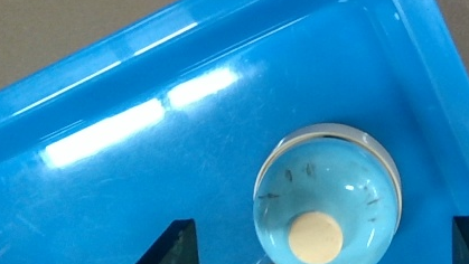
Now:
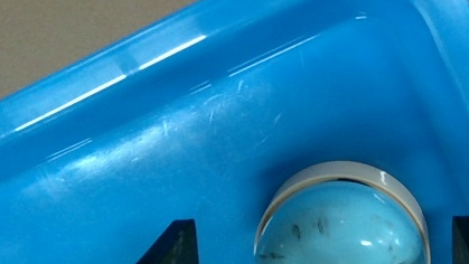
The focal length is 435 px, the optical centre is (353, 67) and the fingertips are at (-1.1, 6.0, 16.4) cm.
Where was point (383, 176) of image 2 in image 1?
[364, 136]
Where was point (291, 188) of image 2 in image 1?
[284, 145]
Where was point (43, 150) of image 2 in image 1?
[39, 131]
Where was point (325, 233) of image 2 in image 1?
[312, 176]
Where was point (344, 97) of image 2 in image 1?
[328, 71]
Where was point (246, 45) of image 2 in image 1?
[239, 27]
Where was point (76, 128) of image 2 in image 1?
[72, 110]
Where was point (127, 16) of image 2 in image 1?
[142, 1]
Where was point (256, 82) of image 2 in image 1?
[249, 60]
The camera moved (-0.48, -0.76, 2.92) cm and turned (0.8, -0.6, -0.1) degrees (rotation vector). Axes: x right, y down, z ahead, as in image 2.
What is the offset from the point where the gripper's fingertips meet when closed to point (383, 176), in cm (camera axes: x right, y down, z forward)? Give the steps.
Same point in image 1: (364, 136)
Lens distortion: small
Corrected for the turn = (364, 136) rotated by (-0.8, 0.6, 0.1) degrees = (368, 142)
Parallax in y = 142 - 176 = -34 px
Pixels from centre = 142 - 67 = 75 px
Depth = (focal length × move down - pixels from centre × move ahead) / parallax = (435 × (-0.76) - 75 × 2.92) / (-34) = (-330.6 - 219) / (-34) = -549.6 / (-34) = 16.2 cm
Right of the camera = (x - centre x) × depth / focal length = (383 - 353) × 16.2 / 435 = 1.1 cm
Down from the camera = (y - centre y) × depth / focal length = (176 - 67) × 16.2 / 435 = 4.1 cm
Offset = (right, down, depth) - fingertips = (1.1, 4.1, 16.2) - (-1.1, 6.0, 16.4) = (2.2, -1.9, -0.2) cm
Between the fingers? no
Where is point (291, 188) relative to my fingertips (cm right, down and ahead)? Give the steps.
Same point in image 1: (284, 145)
Lens distortion: small
Corrected for the turn = (284, 145) rotated by (-0.8, 0.6, 0.1) degrees = (288, 151)
Parallax in y = 151 - 188 = -37 px
Pixels from centre = 151 - 67 = 84 px
Depth = (focal length × move down - pixels from centre × move ahead) / parallax = (435 × (-0.76) - 84 × 2.92) / (-37) = (-330.6 - 245.28) / (-37) = -575.88 / (-37) = 15.6 cm
Right of the camera = (x - centre x) × depth / focal length = (291 - 353) × 15.6 / 435 = -2.2 cm
Down from the camera = (y - centre y) × depth / focal length = (188 - 67) × 15.6 / 435 = 4.3 cm
Offset = (right, down, depth) - fingertips = (-2.2, 4.3, 15.6) - (-1.1, 6.0, 16.4) = (-1.1, -1.7, -0.8) cm
Between the fingers? maybe
